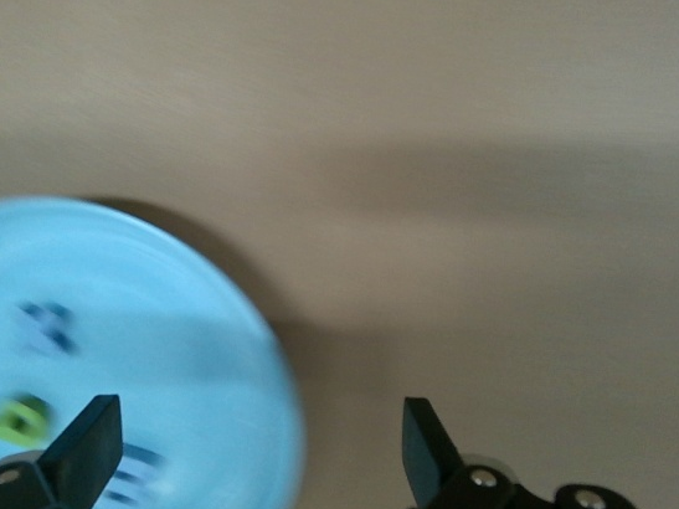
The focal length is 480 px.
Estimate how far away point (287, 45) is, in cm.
19.4
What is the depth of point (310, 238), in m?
0.210
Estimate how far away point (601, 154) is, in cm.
19.3
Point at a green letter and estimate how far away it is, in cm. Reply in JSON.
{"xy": [16, 418], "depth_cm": 23.2}
